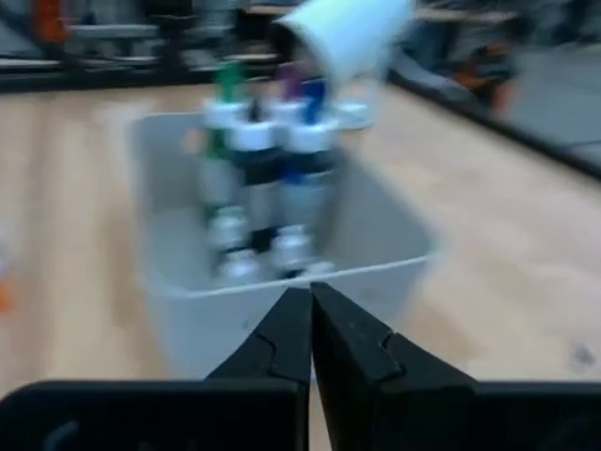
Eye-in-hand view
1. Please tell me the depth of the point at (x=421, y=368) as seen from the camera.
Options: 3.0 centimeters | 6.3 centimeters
6.3 centimeters
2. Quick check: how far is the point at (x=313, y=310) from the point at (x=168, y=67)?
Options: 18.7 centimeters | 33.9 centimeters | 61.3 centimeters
61.3 centimeters
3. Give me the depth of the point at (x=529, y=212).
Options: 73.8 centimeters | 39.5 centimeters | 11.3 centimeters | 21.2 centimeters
39.5 centimeters
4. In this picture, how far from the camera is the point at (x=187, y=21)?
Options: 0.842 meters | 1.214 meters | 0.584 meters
0.584 meters
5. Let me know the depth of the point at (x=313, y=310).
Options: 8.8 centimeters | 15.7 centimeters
8.8 centimeters
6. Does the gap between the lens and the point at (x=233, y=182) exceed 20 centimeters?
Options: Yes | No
Yes
